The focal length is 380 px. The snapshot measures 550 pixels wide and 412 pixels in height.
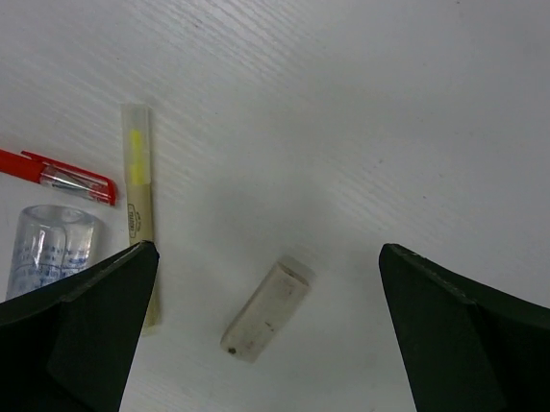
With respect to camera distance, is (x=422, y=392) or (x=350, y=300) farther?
(x=350, y=300)

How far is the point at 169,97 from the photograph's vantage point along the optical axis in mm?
181

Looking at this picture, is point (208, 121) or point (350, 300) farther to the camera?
point (350, 300)

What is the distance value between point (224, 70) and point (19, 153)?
108 millimetres

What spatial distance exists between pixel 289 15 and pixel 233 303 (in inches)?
5.85

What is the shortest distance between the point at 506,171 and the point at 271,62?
13.5 cm

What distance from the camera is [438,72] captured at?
0.187 m

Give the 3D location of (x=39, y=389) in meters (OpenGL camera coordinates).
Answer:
(-0.048, -0.037, -0.076)

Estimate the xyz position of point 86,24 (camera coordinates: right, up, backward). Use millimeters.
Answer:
(-88, 85, -171)

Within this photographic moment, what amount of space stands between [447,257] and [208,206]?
132 millimetres

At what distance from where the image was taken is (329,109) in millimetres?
187

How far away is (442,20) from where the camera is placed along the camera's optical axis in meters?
0.182

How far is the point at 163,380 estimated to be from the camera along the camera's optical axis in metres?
0.211

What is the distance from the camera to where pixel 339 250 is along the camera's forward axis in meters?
0.203

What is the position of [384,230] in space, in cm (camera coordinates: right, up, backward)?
(5.8, -1.3, -20.2)

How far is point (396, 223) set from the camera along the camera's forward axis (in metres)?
0.202

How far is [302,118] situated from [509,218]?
125 millimetres

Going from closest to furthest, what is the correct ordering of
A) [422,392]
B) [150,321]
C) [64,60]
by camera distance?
1. [422,392]
2. [64,60]
3. [150,321]

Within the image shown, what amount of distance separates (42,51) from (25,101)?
25 millimetres

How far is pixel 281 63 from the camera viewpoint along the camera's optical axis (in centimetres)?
18.1

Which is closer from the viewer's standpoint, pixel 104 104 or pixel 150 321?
pixel 104 104

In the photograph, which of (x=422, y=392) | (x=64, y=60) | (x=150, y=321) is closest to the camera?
(x=422, y=392)

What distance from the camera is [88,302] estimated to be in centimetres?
9.6
